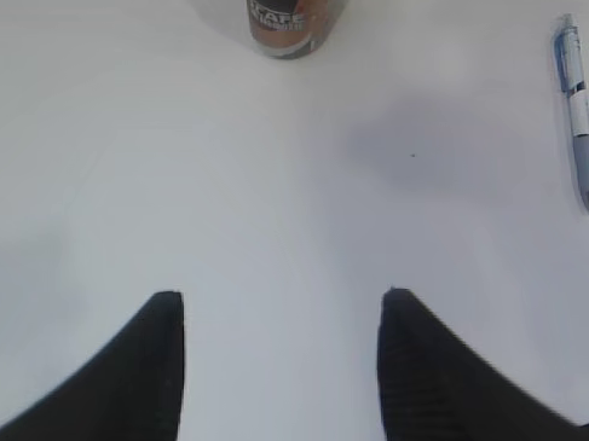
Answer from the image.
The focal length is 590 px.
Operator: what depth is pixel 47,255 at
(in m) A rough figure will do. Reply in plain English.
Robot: Approximately 0.40 m.
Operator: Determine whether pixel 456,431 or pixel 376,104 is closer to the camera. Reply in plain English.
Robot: That would be pixel 456,431.
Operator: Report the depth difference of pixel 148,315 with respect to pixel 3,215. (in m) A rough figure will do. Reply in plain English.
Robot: -0.30 m, approximately.
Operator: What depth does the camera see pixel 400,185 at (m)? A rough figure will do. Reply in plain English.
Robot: 0.42 m, roughly.
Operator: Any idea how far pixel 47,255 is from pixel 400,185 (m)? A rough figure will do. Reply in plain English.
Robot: Close to 0.25 m.
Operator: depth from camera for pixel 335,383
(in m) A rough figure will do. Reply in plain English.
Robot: Roughly 0.39 m.
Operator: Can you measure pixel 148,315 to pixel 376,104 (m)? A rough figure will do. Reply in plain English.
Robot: About 0.35 m, straight-line.
